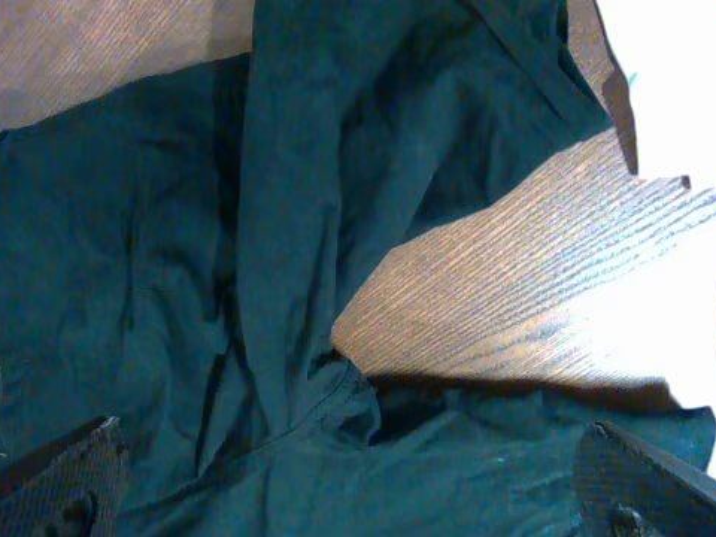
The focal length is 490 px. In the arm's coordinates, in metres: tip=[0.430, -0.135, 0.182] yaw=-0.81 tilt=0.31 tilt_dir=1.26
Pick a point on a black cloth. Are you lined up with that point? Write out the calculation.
Black cloth: pixel (132, 246)
Spot straight below the gripper: (403, 277)
Error right in the image ≈ -0.171 m
Error up in the image ≈ 0.013 m
Image right, in the arm's axes = (cos(yaw), sin(yaw)) = (cos(-0.81), sin(-0.81)) = (0.689, -0.724)
Image up, in the arm's axes = (-sin(yaw), cos(yaw)) = (0.724, 0.689)
Move = error right * image right + error up * image up = -0.171 * (0.689, -0.724) + 0.013 * (0.724, 0.689) = (-0.108, 0.133) m
New position = tip + move = (0.430, -0.135) + (-0.108, 0.133) = (0.322, -0.002) m
Length of the move = sqrt((-0.108)^2 + 0.133^2) = 0.171 m
Lined up (within 0.02 m)? 0.171 >= 0.02, so no
